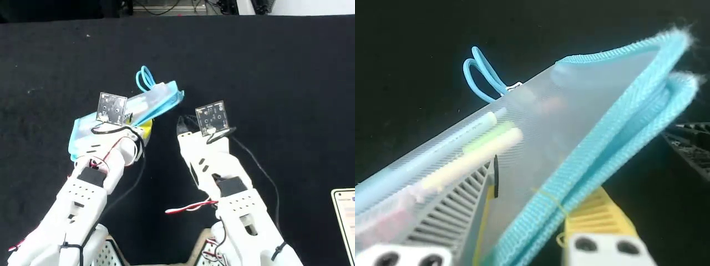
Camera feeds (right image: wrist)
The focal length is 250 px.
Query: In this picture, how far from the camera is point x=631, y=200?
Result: Approximately 19.7 cm.
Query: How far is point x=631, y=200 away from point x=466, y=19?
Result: roughly 29.1 cm
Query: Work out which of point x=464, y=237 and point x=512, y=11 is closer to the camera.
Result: It's point x=464, y=237.
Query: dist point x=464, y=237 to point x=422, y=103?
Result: Just about 19.8 cm.
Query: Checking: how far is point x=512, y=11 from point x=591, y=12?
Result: Somewhere around 11.5 cm.
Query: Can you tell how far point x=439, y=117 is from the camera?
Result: Estimated at 24.3 cm.
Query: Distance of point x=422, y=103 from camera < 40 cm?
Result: yes
